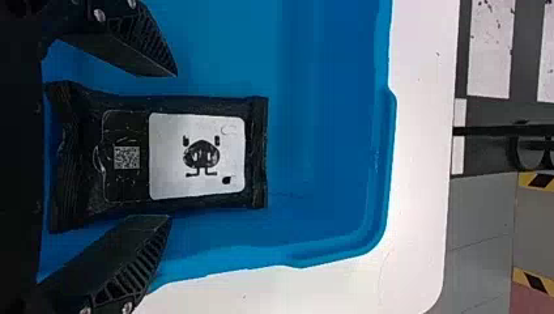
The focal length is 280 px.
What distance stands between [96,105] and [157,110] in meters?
0.034

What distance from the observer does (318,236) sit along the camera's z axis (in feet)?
0.668

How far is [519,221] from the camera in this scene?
5.926ft

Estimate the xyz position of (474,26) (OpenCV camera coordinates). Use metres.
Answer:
(1.057, -0.703, 1.531)

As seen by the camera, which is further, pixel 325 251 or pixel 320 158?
pixel 320 158

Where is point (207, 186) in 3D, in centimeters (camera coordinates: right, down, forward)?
(-5.2, 2.1, 19.8)

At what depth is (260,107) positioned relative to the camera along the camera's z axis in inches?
8.78

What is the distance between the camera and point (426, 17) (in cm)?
32.3

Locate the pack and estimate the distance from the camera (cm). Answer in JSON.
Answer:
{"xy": [92, 157], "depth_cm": 16.7}

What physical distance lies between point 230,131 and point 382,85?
0.386ft

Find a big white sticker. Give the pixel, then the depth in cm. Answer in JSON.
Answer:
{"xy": [167, 177], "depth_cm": 18.4}

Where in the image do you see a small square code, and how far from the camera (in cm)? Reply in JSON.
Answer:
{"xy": [126, 157], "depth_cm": 17.2}

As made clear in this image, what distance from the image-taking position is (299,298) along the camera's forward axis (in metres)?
0.277

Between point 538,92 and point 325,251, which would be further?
point 538,92

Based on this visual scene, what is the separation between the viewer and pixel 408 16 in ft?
1.021

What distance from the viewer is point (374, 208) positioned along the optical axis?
8.48 inches

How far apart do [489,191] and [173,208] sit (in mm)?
2014

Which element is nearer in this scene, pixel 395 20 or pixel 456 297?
pixel 395 20

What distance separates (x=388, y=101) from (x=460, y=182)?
5.448 feet

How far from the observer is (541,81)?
1851mm
